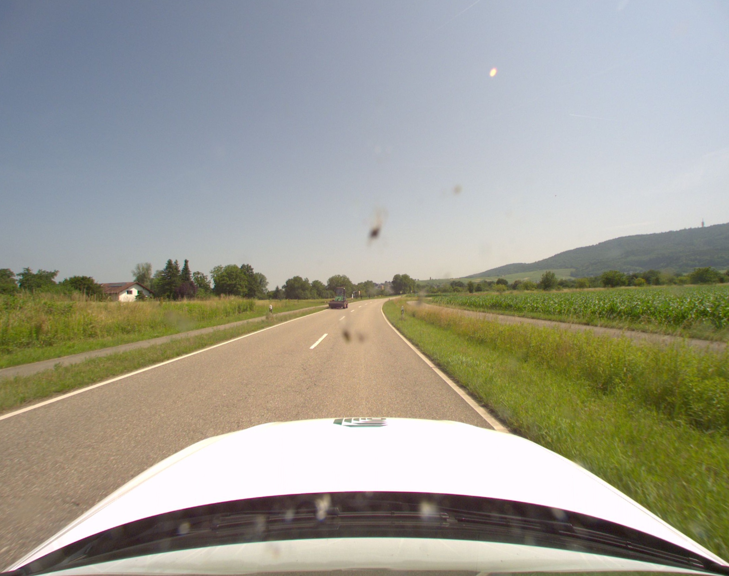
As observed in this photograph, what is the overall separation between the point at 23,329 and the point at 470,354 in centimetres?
1364

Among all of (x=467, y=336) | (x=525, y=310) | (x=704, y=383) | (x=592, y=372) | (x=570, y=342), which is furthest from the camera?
(x=525, y=310)

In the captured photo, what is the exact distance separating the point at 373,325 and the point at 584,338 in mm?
12641

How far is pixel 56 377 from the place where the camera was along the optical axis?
597 cm

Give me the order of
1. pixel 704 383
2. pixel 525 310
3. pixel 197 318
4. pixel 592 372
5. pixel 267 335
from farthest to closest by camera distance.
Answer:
pixel 197 318, pixel 525 310, pixel 267 335, pixel 592 372, pixel 704 383

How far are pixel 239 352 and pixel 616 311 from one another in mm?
15348

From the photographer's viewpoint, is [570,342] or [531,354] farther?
[531,354]

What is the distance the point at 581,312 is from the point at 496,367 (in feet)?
46.3

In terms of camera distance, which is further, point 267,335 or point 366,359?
point 267,335

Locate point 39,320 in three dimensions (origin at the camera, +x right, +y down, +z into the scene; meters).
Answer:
(-11.18, 1.10, 10.77)

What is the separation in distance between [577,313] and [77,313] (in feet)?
73.6

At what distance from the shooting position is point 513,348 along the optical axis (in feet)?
25.9

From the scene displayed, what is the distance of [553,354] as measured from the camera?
678 centimetres

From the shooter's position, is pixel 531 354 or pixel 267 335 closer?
pixel 531 354

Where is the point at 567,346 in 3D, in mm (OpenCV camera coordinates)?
(3800, 1088, 6174)

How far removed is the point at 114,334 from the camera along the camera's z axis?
1395cm

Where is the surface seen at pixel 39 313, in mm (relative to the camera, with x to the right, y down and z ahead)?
(-12058, 916, 11636)

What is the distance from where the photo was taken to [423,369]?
23.0 feet

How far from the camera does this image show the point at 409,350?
9.62 metres

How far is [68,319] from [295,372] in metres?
11.4

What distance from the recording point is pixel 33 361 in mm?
8684

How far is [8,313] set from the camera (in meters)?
11.1

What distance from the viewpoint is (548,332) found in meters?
7.71
